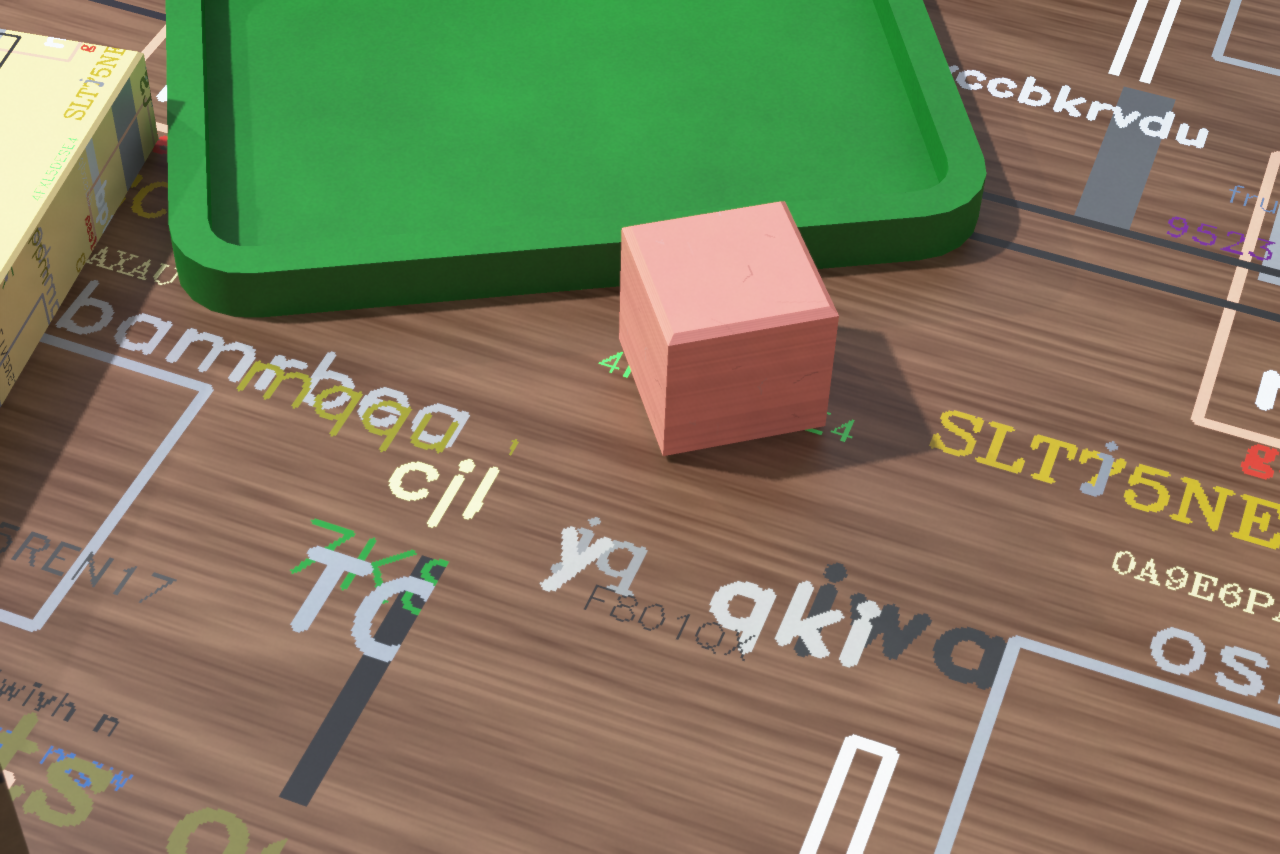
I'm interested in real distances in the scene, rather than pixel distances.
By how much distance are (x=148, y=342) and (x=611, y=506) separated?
91mm

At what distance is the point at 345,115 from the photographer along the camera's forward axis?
1.453 ft

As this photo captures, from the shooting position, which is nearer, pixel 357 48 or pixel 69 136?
pixel 69 136

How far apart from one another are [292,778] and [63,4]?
20.4 cm

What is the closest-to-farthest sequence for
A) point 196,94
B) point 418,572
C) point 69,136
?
point 418,572
point 69,136
point 196,94

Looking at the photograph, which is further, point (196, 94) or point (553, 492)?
point (196, 94)

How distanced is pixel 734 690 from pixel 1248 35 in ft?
0.674

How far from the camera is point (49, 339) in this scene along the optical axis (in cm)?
40.3

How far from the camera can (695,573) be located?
370mm

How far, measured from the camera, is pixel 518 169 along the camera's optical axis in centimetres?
43.3

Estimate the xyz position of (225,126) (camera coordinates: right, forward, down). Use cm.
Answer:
(-8.1, 44.0, -5.9)

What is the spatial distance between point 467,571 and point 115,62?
0.417 feet

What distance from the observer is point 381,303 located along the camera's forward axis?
41.0 centimetres

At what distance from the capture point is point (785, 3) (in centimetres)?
47.1

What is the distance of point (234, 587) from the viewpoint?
365 mm

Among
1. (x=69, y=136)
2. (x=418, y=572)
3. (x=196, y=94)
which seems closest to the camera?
(x=418, y=572)

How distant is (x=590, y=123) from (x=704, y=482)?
94 mm

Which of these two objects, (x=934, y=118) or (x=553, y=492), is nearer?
(x=553, y=492)

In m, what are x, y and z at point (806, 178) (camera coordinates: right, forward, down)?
(0.032, 0.433, -0.048)

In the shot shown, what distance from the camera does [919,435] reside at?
0.392 metres

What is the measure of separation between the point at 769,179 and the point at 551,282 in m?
0.051

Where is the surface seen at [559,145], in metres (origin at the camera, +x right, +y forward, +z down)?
(-0.016, 0.438, -0.055)

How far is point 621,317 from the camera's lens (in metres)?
0.399
